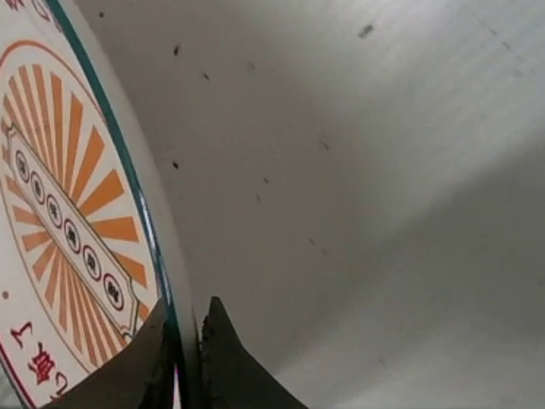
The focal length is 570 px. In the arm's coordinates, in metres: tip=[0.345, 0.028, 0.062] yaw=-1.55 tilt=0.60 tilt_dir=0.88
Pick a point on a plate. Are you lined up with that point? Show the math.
Plate: at (54, 202)
Going straight down, the gripper lands at: (274, 230)
Gap right in the picture ≈ -0.075 m
Gap up in the picture ≈ 0.003 m
Picture right, in the arm's axes = (cos(yaw), sin(yaw)) = (cos(-1.55), sin(-1.55)) = (0.021, -1.000)
Picture up, in the arm's axes = (-sin(yaw), cos(yaw)) = (1.000, 0.021)
Move = gap right · picture right + gap up · picture up = -0.075 · (0.021, -1.000) + 0.003 · (1.000, 0.021) = (0.001, 0.075) m
Goal = tip + move = (0.345, 0.028) + (0.001, 0.075) = (0.346, 0.103) m
Distance to move = √(0.001² + 0.075²) = 0.075 m
Lined up (within 0.02 m)? 0.075 ≥ 0.02, so no
